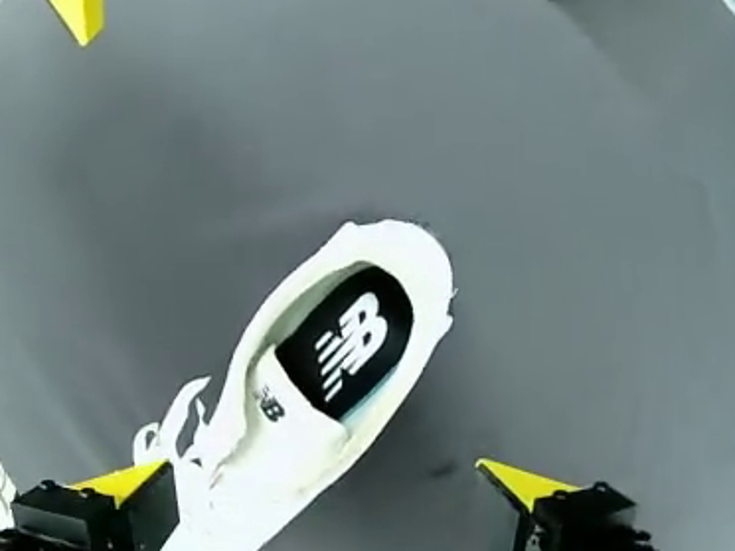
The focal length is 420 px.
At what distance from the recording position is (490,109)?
0.894 feet

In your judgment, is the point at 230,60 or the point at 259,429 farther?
the point at 230,60

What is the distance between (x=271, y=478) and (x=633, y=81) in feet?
1.286

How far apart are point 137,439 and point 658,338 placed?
0.413 meters

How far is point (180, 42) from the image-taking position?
275 millimetres

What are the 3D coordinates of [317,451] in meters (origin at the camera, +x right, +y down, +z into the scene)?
(-0.021, 0.076, 0.166)

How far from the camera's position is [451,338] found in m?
0.266

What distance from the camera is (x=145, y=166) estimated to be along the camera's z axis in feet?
0.887

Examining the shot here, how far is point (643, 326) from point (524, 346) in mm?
106

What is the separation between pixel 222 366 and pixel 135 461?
11.3 cm

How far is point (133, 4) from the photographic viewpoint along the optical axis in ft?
0.909

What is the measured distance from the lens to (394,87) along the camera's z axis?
273mm

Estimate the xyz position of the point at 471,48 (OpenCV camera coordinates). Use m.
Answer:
(0.081, -0.172, 0.274)

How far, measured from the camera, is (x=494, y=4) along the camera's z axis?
0.906 ft

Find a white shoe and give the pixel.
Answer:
(299, 392)

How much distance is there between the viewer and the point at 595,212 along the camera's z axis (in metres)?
0.270

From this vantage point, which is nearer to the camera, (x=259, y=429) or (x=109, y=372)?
(x=259, y=429)

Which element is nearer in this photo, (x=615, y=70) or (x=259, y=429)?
(x=259, y=429)
